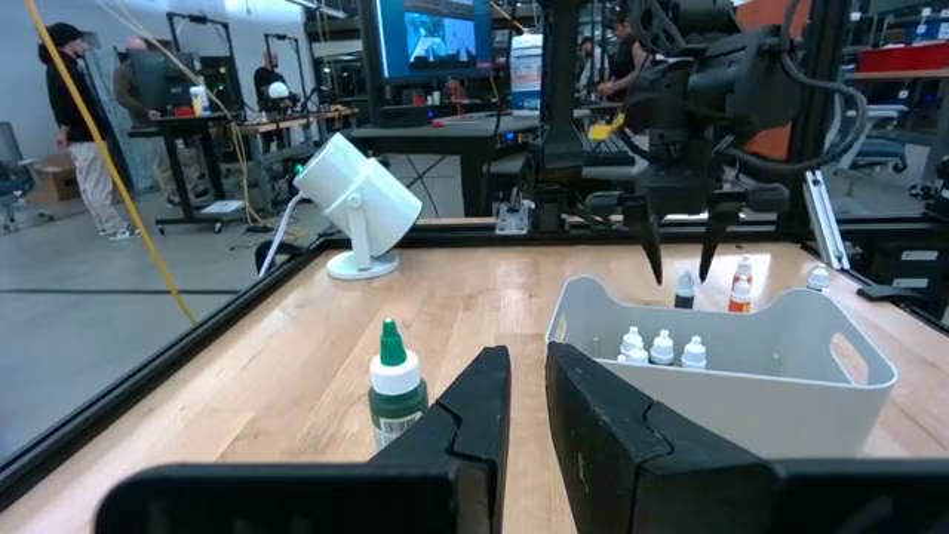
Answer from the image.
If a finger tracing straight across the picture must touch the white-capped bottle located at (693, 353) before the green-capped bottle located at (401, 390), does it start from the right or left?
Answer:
Right.
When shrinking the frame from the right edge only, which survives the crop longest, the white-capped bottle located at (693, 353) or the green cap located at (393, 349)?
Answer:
The green cap.
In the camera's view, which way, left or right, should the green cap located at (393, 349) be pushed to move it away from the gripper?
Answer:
Left.
